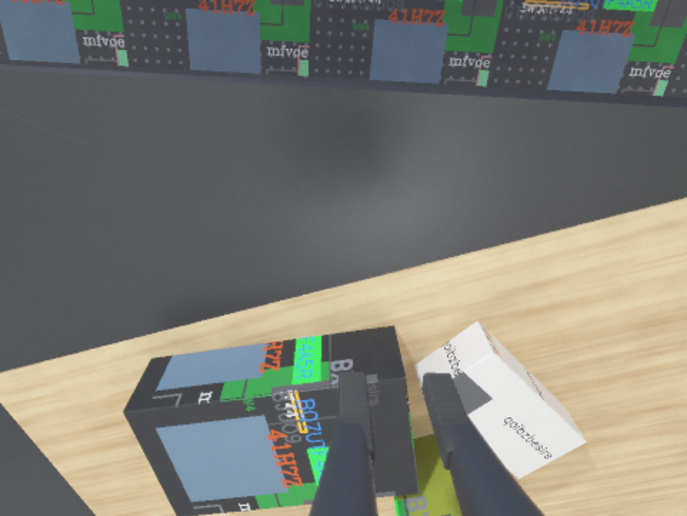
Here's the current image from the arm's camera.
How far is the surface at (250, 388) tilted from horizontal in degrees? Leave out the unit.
90

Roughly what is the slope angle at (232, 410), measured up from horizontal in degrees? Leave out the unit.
0

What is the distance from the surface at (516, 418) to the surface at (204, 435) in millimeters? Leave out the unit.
178

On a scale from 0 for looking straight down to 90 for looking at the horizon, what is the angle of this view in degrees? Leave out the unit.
27

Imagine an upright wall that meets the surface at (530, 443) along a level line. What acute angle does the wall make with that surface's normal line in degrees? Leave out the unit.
0

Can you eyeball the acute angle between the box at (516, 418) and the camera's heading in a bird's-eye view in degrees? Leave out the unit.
41

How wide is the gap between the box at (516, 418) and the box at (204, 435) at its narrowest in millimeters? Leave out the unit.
9

